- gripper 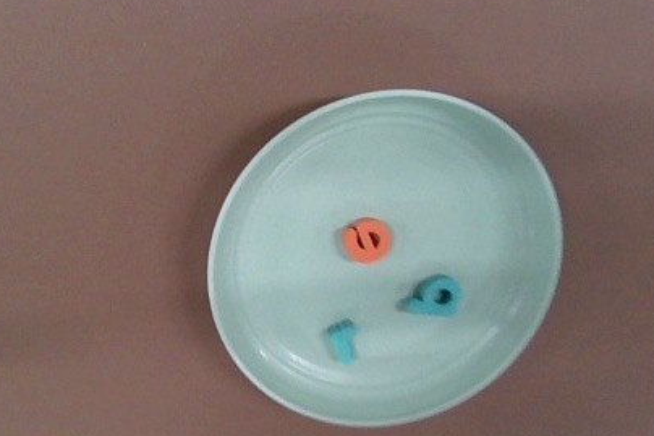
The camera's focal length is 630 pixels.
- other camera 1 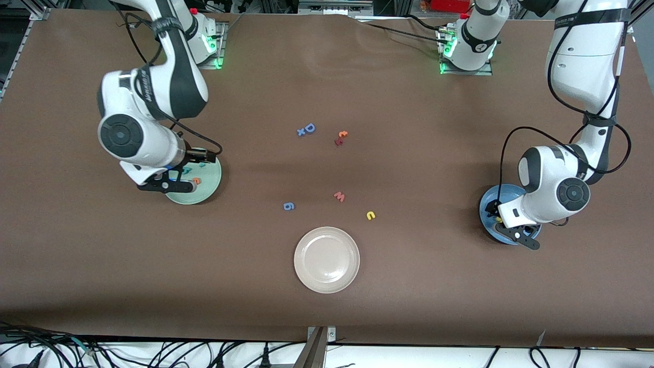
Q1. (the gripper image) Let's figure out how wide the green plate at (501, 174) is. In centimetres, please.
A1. 19.8 centimetres

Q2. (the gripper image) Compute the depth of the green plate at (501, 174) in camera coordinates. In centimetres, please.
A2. 34.3 centimetres

